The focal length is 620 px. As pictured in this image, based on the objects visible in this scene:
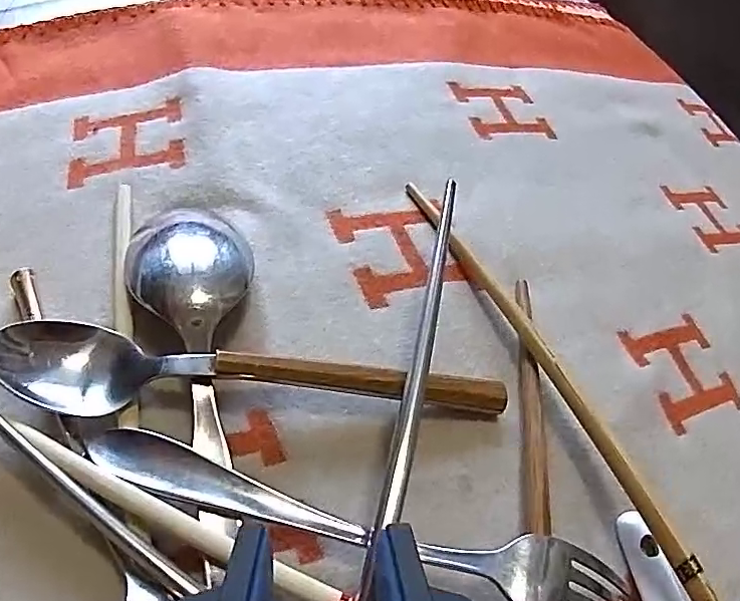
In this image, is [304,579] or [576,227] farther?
[576,227]

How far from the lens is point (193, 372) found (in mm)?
157

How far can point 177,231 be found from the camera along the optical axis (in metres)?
0.19

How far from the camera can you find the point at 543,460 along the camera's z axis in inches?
6.71

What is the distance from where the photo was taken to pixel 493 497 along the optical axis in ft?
0.54

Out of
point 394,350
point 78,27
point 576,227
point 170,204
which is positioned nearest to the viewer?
point 394,350

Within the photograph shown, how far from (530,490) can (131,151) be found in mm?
187

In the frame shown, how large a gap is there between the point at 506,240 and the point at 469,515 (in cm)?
11.0

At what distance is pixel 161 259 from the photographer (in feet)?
0.59

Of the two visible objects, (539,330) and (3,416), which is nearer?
(3,416)

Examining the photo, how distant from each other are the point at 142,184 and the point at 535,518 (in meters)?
0.17

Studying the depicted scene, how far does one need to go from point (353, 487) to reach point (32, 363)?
0.09 m

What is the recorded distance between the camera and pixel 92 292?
0.594 feet

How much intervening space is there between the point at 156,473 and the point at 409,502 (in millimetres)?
67

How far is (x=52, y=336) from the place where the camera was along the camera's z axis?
0.500ft

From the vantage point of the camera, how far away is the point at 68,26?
275 millimetres

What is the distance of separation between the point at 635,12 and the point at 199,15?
76.4cm

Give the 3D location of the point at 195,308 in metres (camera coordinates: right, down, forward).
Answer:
(-0.048, 0.002, 0.167)

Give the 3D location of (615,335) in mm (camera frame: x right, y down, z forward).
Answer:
(90, 11, 213)

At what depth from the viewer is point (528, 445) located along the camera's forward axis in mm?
175

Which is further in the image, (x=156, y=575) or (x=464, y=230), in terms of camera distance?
(x=464, y=230)

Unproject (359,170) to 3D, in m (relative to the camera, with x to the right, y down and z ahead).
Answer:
(-0.003, -0.051, 0.238)

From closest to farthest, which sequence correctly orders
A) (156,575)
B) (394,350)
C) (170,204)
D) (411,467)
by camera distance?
1. (156,575)
2. (411,467)
3. (394,350)
4. (170,204)
